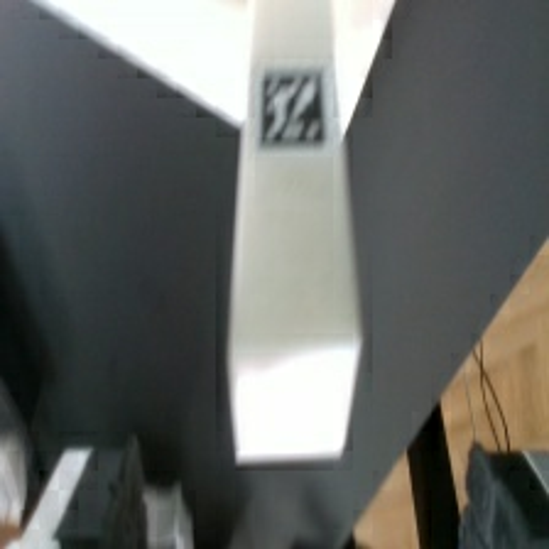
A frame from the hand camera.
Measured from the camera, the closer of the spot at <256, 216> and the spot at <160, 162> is the spot at <256, 216>.
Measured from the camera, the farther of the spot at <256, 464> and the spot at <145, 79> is the spot at <256, 464>.
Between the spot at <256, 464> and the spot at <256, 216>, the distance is 34 cm.
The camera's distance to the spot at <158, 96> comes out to 23 cm.
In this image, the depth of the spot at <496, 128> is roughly 24 cm.
